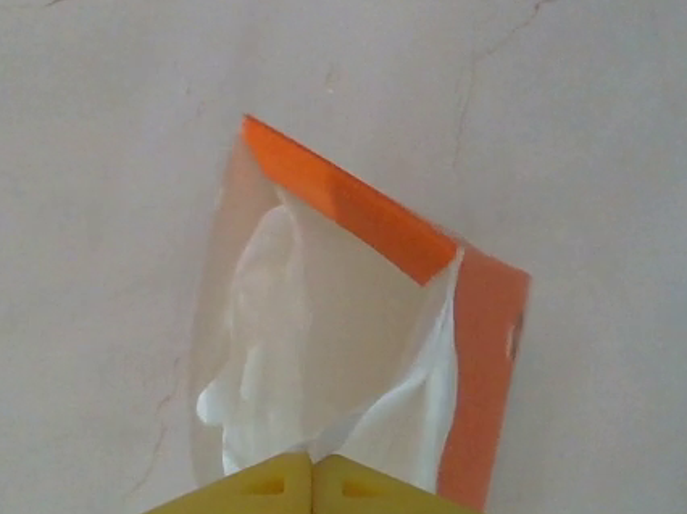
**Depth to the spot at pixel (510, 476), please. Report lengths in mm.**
around 245 millimeters

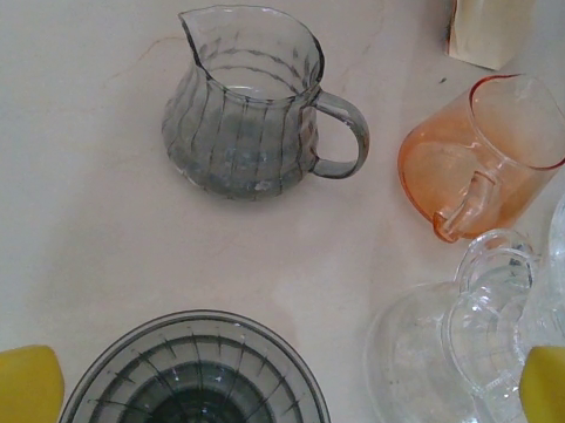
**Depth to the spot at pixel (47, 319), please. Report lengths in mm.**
around 260 millimeters

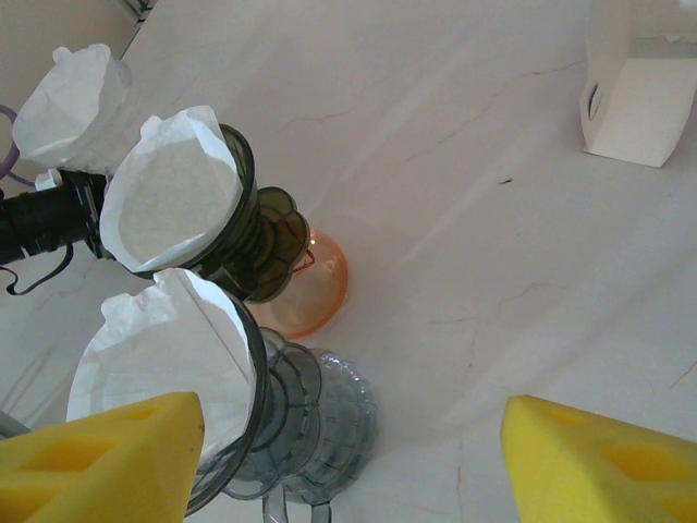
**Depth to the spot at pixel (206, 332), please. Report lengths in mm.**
around 214 millimeters

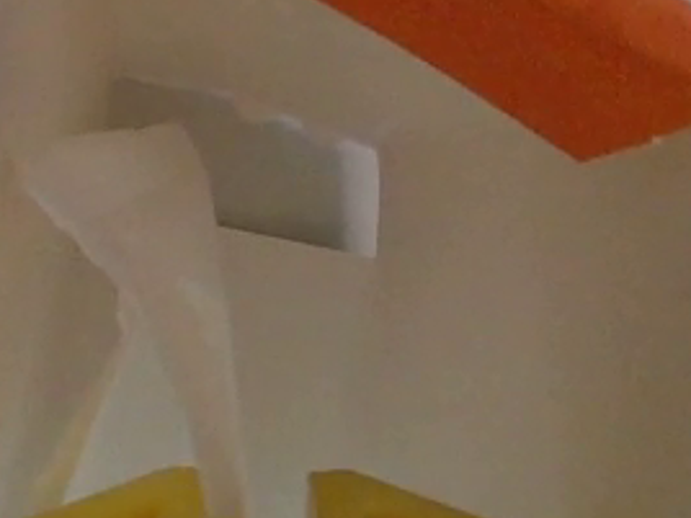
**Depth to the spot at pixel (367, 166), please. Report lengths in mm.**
around 203 millimeters

